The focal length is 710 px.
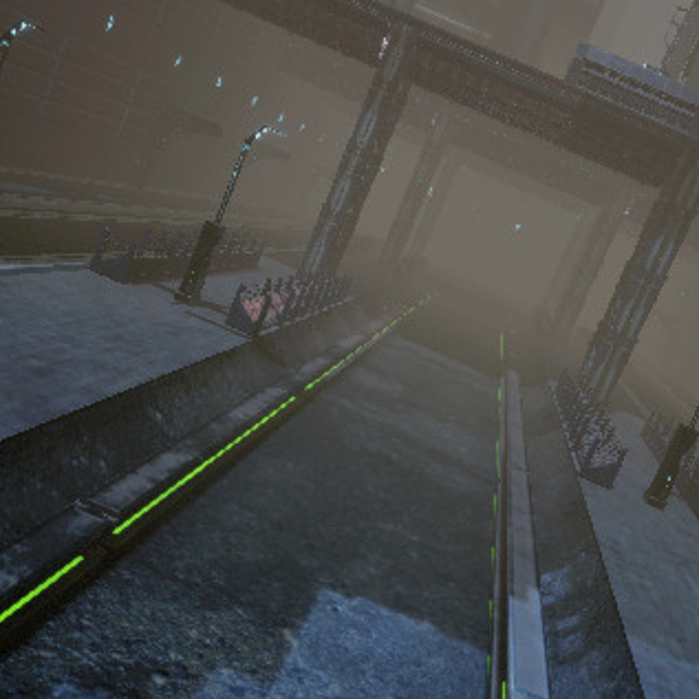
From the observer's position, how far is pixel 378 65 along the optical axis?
30407 mm

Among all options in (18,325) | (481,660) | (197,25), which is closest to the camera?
(481,660)

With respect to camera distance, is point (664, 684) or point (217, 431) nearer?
point (664, 684)

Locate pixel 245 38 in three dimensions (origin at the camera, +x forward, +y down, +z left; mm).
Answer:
(45201, -19664, 6243)

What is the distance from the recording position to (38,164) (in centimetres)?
3358

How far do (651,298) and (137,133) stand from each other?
2770cm

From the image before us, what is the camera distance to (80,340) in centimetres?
1583

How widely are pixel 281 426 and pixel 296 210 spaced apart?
52.9 metres

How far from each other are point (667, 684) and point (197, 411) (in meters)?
10.9

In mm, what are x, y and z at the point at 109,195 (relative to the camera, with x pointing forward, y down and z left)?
(34888, -7289, 10841)

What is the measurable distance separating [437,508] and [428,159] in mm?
36738

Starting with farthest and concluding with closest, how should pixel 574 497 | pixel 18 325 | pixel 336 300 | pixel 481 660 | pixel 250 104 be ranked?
1. pixel 250 104
2. pixel 336 300
3. pixel 574 497
4. pixel 18 325
5. pixel 481 660

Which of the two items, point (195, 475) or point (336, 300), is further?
point (336, 300)

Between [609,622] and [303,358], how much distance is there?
14.0m

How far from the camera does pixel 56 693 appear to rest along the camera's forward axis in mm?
8617

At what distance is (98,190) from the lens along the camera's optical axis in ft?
114

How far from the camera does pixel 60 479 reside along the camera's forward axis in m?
12.0

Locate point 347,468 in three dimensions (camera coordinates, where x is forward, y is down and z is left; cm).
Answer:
(1727, 280, -6)

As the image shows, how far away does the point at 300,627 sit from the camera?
11033mm

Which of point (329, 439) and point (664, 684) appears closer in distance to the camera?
point (664, 684)

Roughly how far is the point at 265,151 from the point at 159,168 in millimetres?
9756

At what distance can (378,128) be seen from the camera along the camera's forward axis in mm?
30089

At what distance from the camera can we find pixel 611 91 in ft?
87.8
